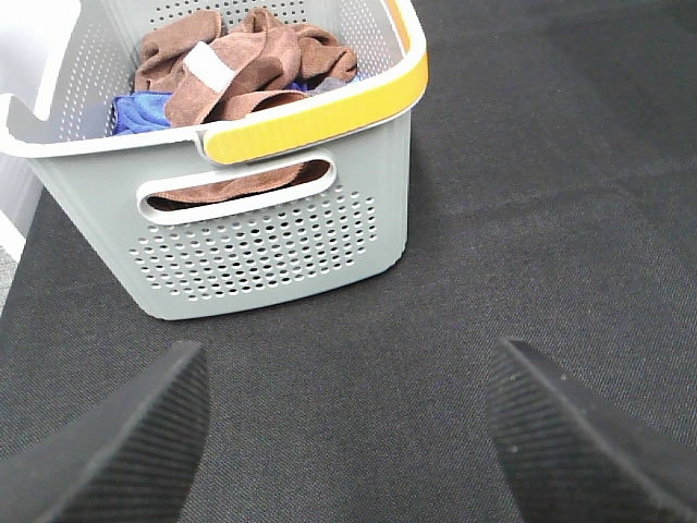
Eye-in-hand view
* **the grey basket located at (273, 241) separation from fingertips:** 26.8 cm
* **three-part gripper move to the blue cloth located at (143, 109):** left 18.0 cm, up 0.6 cm, forward 40.5 cm
